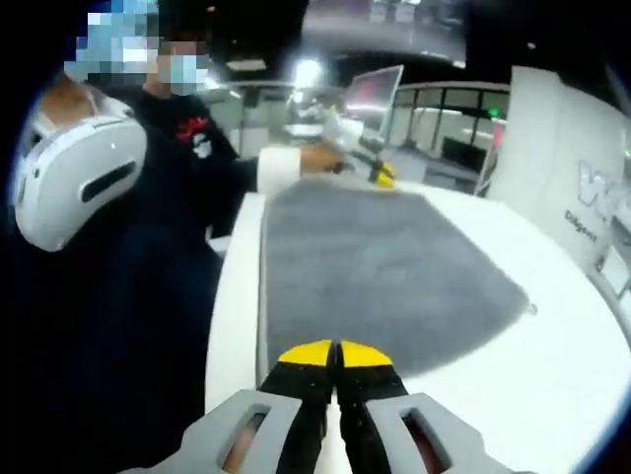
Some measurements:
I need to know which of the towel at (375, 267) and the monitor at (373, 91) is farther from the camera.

The monitor.

